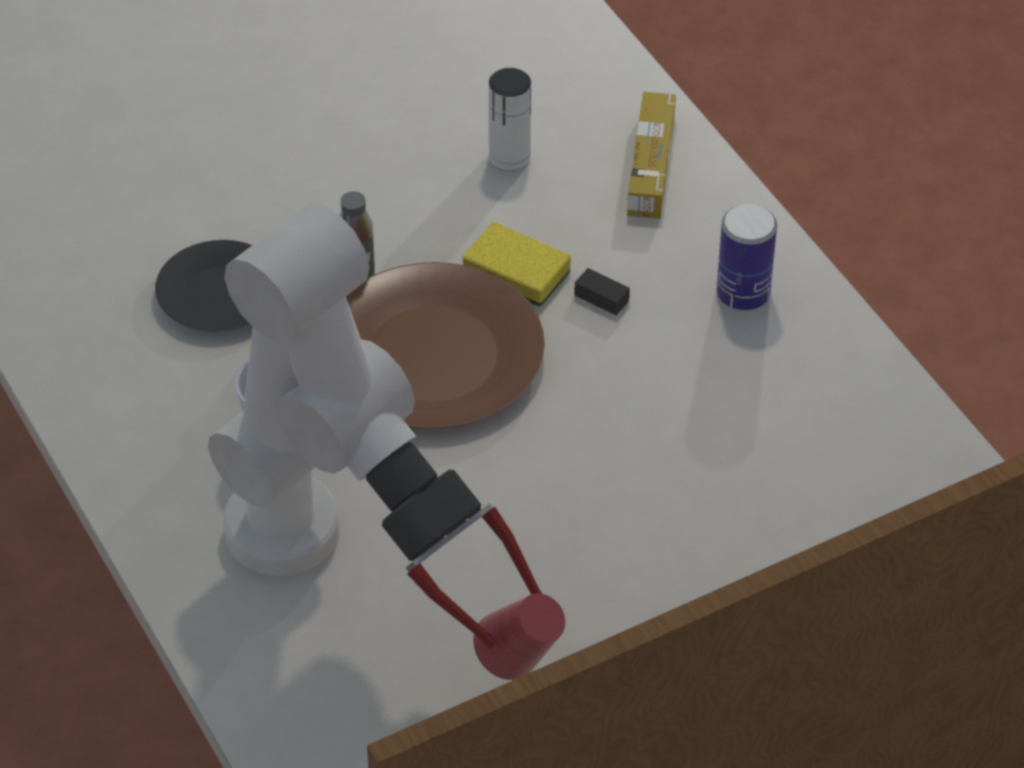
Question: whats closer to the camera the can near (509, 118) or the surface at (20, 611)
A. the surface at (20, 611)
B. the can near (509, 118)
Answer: B

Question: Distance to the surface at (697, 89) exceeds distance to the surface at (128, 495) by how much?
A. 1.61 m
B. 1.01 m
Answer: A

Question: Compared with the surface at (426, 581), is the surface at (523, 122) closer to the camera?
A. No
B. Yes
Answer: A

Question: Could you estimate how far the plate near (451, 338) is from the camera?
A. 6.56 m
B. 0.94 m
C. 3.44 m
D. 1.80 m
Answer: C

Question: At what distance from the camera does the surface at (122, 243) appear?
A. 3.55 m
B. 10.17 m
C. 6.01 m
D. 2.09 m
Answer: A

